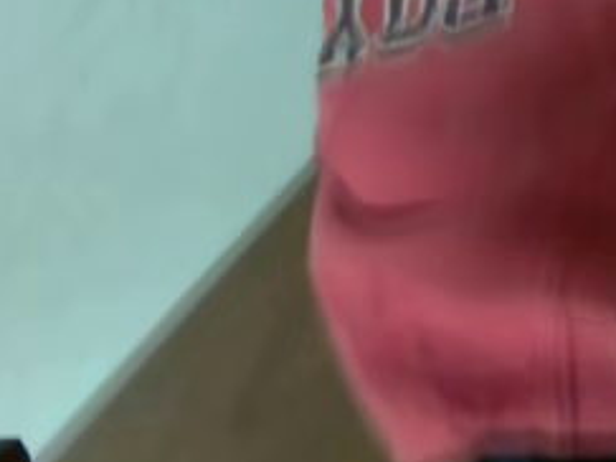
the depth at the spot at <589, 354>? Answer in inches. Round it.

7

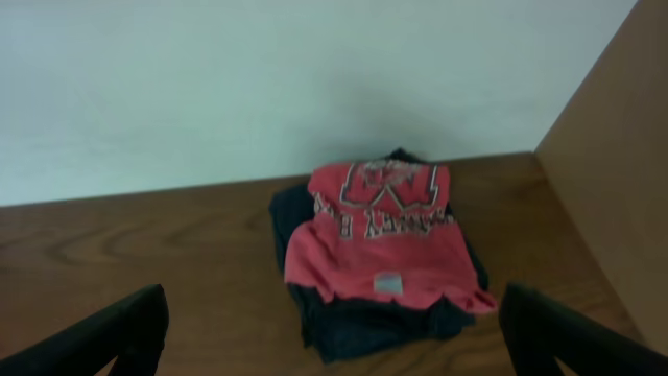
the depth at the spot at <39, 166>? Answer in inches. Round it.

21

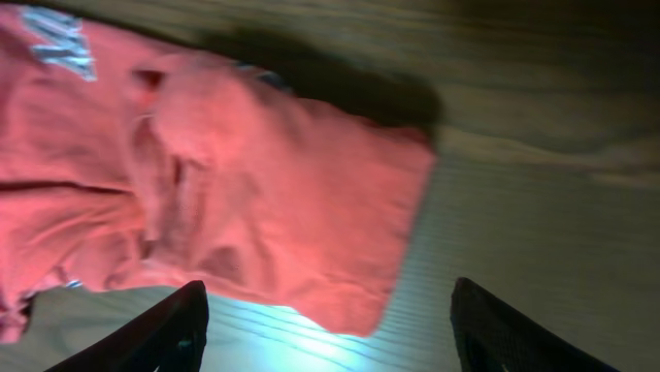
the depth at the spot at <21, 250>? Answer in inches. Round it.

10

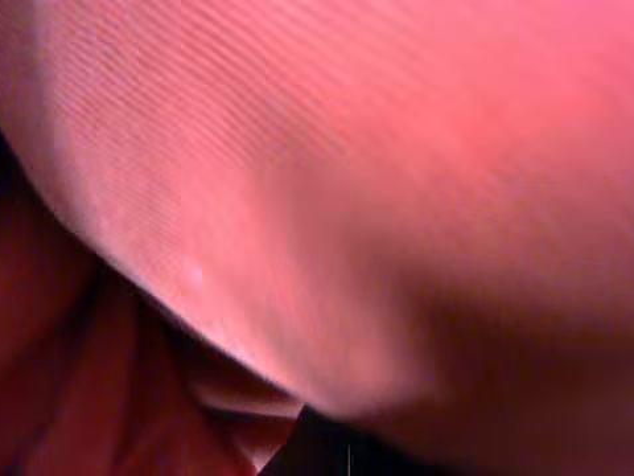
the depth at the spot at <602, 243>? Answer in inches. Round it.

2

